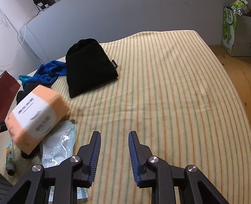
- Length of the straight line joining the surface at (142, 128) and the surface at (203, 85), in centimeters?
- Approximately 12.1 cm
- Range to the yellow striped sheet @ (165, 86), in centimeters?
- Approximately 19.8 cm
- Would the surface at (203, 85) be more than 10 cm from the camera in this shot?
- Yes
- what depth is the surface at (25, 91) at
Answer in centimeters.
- Approximately 24.6 cm
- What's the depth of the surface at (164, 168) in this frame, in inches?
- Approximately 2.6 in
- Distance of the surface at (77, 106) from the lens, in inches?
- Approximately 8.7 in
